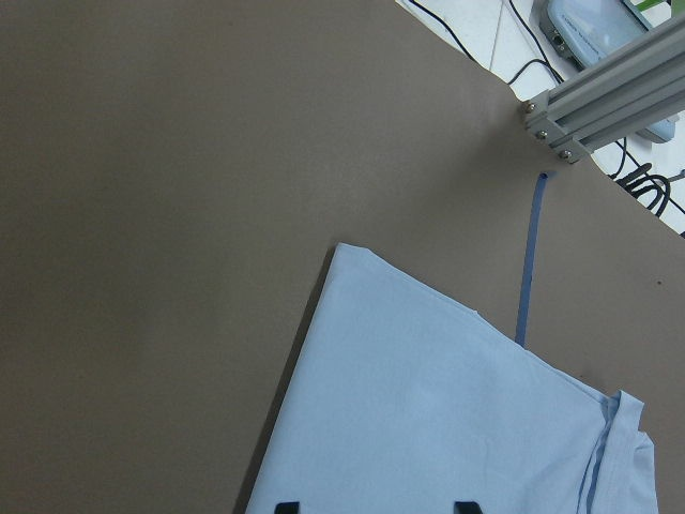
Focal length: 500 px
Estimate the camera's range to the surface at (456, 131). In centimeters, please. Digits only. 39.1
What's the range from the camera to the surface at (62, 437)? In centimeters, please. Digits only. 20.8
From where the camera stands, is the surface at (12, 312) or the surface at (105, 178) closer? surface at (12, 312)
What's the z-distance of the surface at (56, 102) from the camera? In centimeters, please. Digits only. 24.0
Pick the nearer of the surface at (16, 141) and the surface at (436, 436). surface at (16, 141)
